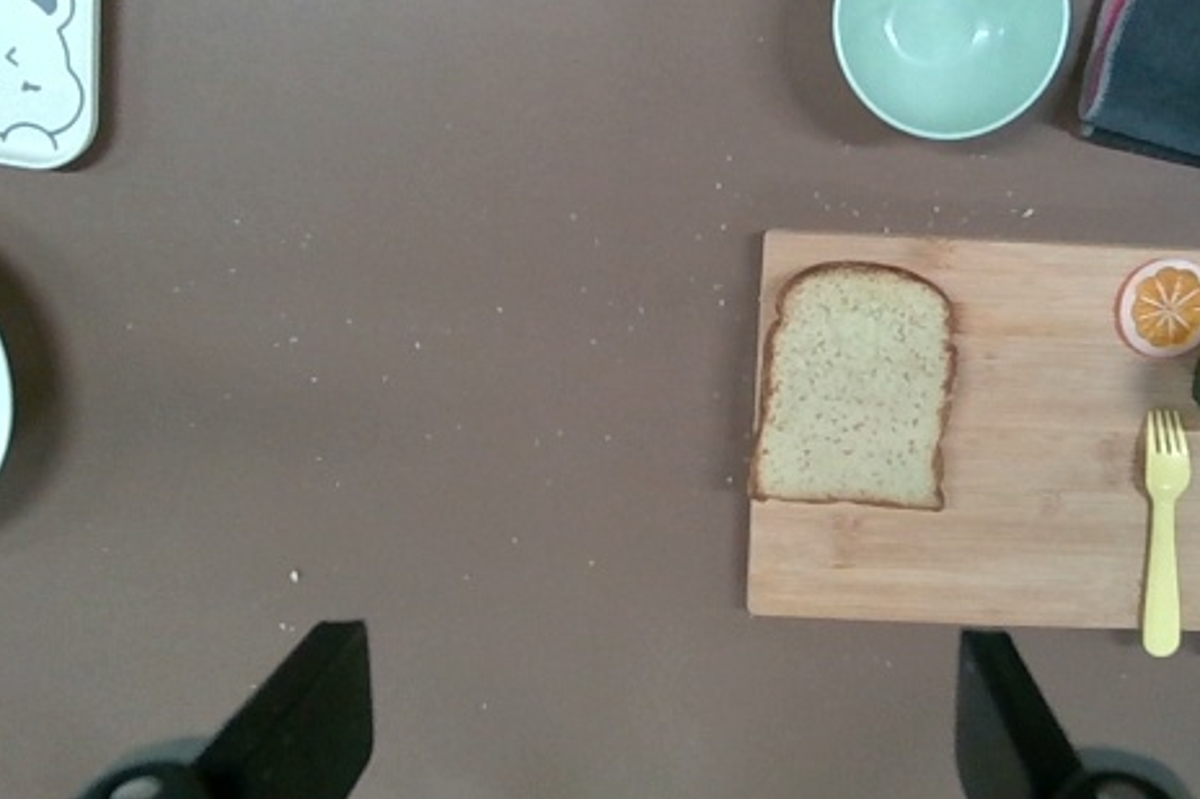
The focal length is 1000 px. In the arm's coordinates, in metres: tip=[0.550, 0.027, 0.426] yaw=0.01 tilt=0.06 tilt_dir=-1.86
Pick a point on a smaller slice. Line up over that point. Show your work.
Smaller slice: pixel (862, 342)
Going straight down, the gripper lands at: (725, 264)
Gap right in the picture ≈ 0.079 m
Gap up in the picture ≈ -0.044 m
Picture right, in the arm's axes = (cos(yaw), sin(yaw)) = (cos(0.01), sin(0.01)) = (1.000, 0.010)
Picture up, in the arm's axes = (-sin(yaw), cos(yaw)) = (-0.010, 1.000)
Move = gap right × picture right + gap up × picture up = 0.079 × (1.000, 0.010) + (-0.044) × (-0.010, 1.000) = (0.079, -0.043) m
Target = tip + move = (0.550, 0.027) + (0.079, -0.043) = (0.629, -0.016) m
Distance to move = √(0.079² + (-0.043)²) = 0.090 m
Lined up before the move (within 0.02 m)? 0.090 ≥ 0.02, so no
